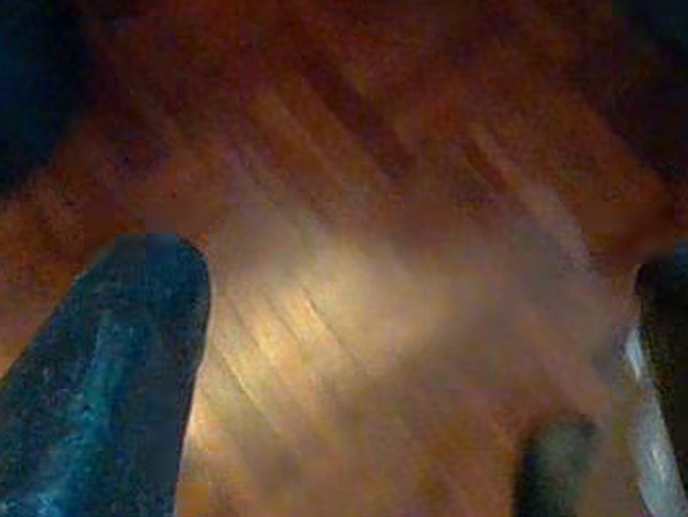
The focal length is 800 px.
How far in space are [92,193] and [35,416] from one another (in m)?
0.576

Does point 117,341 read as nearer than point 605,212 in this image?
Yes

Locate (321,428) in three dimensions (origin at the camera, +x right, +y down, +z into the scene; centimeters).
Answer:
(-1.6, 11.8, 55.0)

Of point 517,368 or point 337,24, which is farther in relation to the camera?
point 337,24

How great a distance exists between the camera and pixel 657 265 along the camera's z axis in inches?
3.79

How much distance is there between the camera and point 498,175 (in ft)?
1.882

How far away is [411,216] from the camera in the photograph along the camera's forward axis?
1.890 ft

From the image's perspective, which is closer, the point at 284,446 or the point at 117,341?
the point at 117,341

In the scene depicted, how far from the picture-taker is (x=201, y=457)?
21.82 inches

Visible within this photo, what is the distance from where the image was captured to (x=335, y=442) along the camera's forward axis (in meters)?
0.546

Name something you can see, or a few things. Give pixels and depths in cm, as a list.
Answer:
- wooden floor [325, 158]: 59.4 cm

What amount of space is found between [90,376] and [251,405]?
50.4 centimetres

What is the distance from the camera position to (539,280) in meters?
0.553

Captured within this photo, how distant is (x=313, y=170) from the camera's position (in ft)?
1.946

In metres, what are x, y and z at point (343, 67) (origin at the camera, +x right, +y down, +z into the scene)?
(-0.001, -0.150, 0.608)

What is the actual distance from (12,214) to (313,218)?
23.7 cm

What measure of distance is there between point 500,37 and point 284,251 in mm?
234

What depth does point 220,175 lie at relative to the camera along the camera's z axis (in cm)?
60.2
